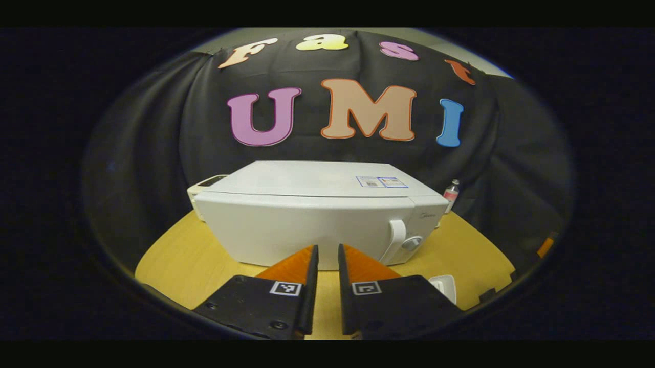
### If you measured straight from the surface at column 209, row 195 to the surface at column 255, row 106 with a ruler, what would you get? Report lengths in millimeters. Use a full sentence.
From the surface at column 209, row 195 to the surface at column 255, row 106 it is 500mm.

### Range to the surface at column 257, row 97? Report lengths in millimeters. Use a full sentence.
The distance from the camera to the surface at column 257, row 97 is 511mm.

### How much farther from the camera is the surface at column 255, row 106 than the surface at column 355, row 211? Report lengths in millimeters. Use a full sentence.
The front-to-back separation from the surface at column 355, row 211 back to the surface at column 255, row 106 is 310mm.

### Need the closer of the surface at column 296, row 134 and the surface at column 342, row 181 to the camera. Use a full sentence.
Looking at the surface at column 296, row 134 and the surface at column 342, row 181, what sits nearer the lens is the surface at column 342, row 181.

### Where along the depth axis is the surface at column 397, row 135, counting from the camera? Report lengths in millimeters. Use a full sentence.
In camera coordinates, the surface at column 397, row 135 has a depth of 544mm.

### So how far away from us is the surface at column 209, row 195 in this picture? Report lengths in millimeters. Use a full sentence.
From the viewpoint of this photo, the surface at column 209, row 195 is 210mm away.

